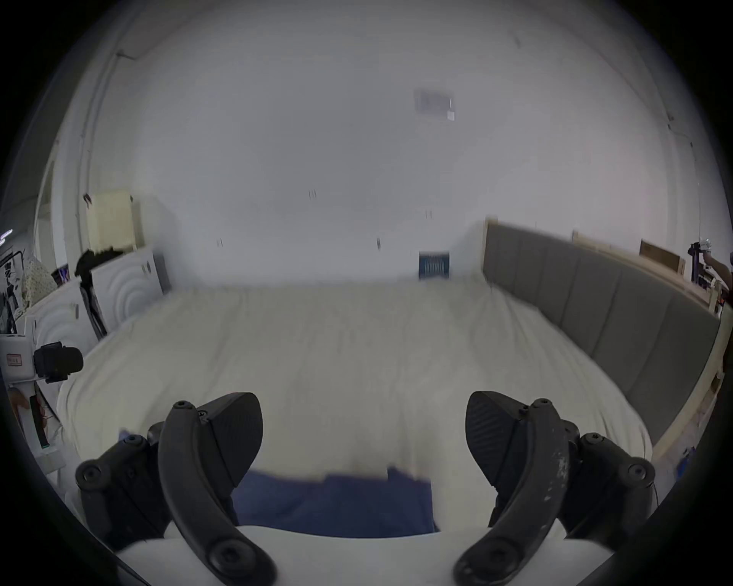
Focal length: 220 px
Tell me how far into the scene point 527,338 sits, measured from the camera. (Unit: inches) 20.3 in, roughly.
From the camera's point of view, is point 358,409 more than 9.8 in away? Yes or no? yes
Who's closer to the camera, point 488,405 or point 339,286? Point 488,405, it seems.
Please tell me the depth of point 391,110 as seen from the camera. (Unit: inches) The camera is 33.9 in from point 391,110.
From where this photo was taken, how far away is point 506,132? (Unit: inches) Approximately 33.8 in.
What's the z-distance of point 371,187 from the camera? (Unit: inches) That's 40.5 in.
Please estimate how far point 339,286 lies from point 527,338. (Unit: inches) Somewhere around 32.6 in.
